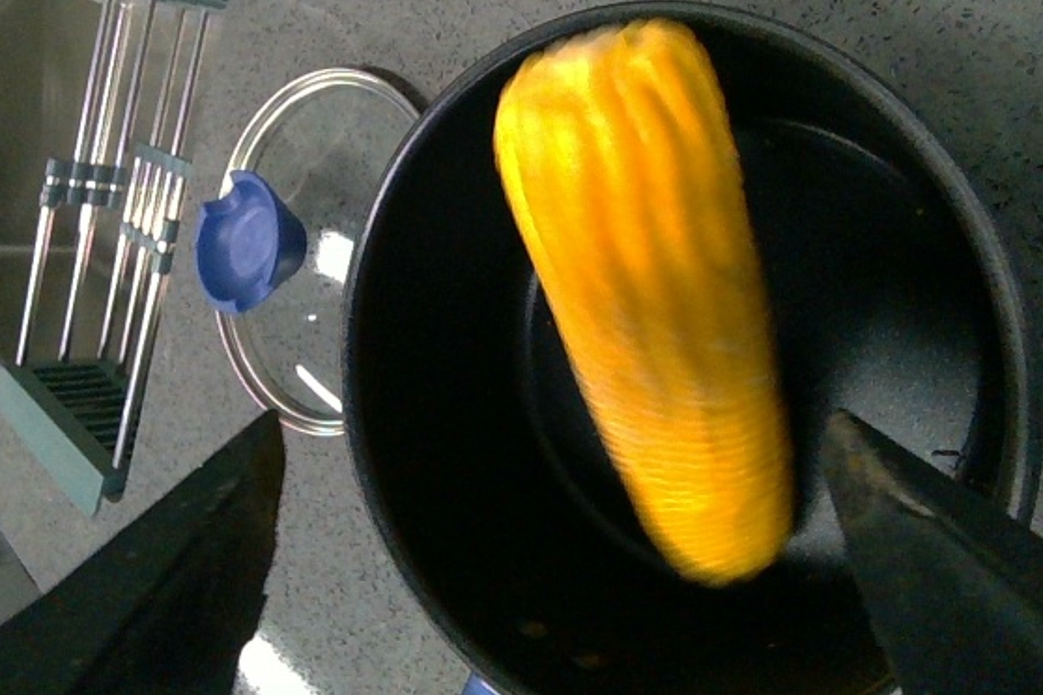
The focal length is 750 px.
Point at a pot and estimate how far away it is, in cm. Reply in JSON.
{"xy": [496, 496], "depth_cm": 23.4}
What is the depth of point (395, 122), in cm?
31.9
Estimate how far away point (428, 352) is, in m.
0.233
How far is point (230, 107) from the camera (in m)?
0.397
